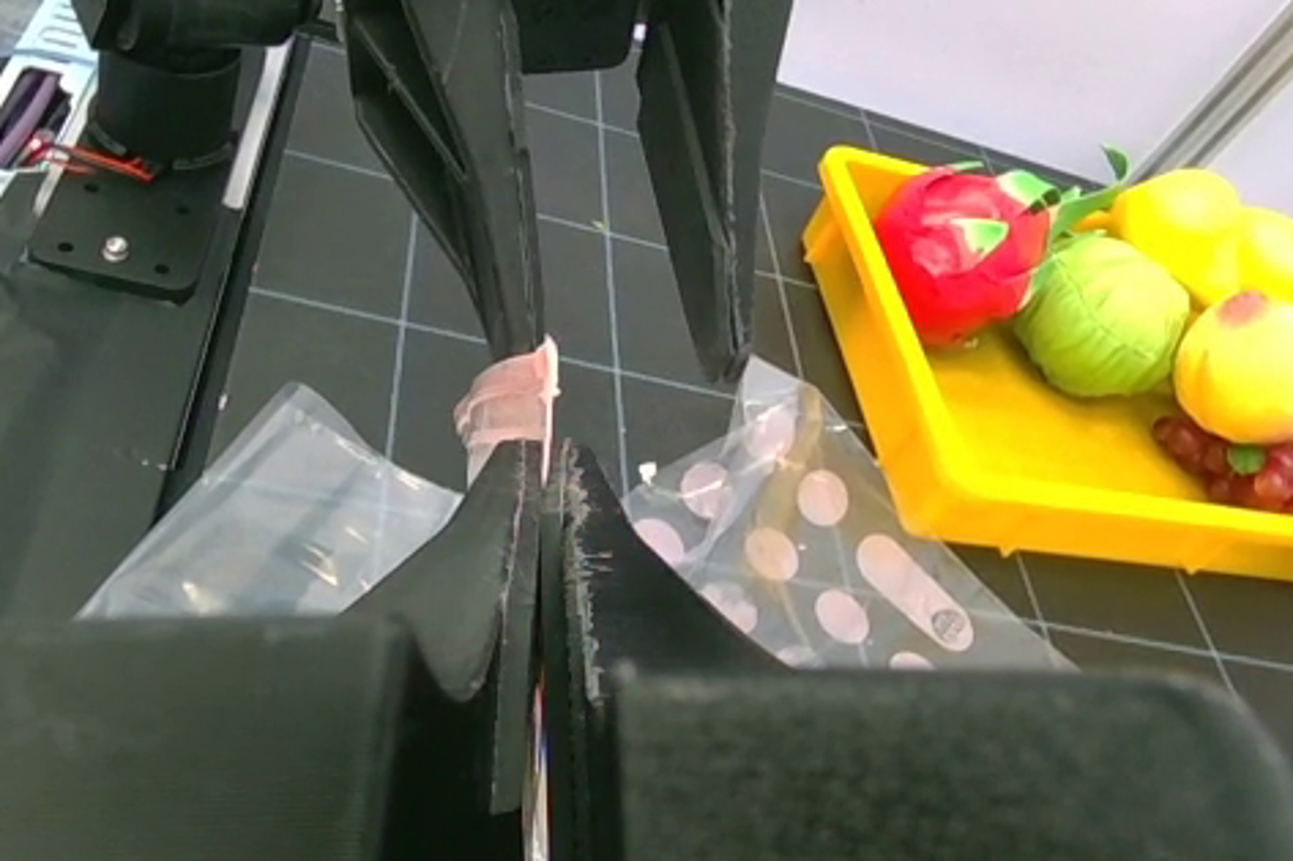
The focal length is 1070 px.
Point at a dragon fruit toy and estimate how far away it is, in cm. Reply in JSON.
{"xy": [958, 239], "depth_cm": 55.9}
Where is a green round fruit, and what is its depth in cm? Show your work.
Pixel: (1100, 315)
Endpoints: (1072, 394), (1136, 249)
Size in pixels = √((1136 - 1072)² + (394 - 249)²) = 158 px
Actual size ≈ 9.0 cm
Depth = focal length × actual size / size in pixels = 1070 × 9.0 / 158 = 60.9 cm
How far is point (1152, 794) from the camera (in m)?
0.03
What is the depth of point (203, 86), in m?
0.47
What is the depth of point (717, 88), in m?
0.18
